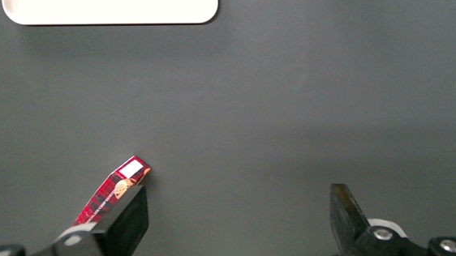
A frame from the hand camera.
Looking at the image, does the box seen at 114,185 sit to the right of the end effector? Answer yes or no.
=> No
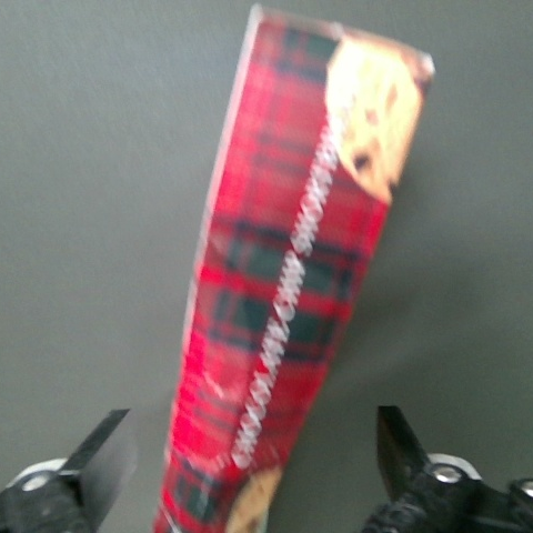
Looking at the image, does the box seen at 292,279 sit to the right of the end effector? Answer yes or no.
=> Yes
